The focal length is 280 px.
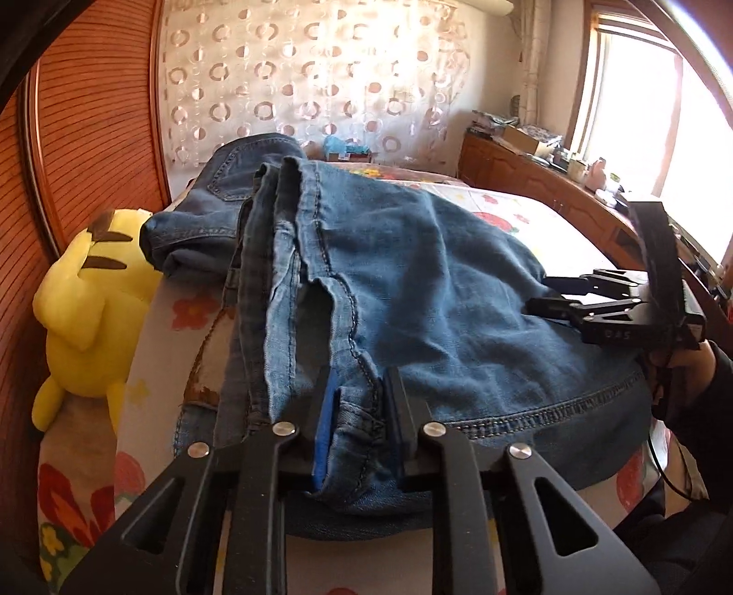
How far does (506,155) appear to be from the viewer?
1.48m

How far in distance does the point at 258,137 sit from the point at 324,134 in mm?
1701

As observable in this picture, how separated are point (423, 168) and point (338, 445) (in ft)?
7.34

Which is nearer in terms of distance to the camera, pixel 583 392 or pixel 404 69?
pixel 583 392

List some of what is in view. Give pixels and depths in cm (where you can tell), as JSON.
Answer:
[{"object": "dark sleeve", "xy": [704, 427]}, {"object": "window", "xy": [642, 101]}, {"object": "floral-print bed sheet", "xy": [541, 220], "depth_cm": 42.0}]

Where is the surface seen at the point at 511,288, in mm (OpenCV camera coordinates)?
(106, -14, 178)

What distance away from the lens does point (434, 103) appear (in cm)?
159.7

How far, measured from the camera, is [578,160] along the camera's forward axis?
1.16 m

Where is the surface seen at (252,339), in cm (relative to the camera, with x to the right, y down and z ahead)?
(-4.7, 1.4, 11.8)

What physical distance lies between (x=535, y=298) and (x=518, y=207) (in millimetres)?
364

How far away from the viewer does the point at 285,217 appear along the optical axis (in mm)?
144

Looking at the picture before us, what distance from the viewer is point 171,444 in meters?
0.12

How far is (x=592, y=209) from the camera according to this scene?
39.39 inches

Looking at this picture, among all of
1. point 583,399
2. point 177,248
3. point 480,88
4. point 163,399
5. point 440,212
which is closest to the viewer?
point 583,399

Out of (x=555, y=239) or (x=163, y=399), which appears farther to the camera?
(x=555, y=239)

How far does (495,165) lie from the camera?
1601 mm

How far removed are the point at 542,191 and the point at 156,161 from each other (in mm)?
1938

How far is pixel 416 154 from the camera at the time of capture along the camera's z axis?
6.169 feet
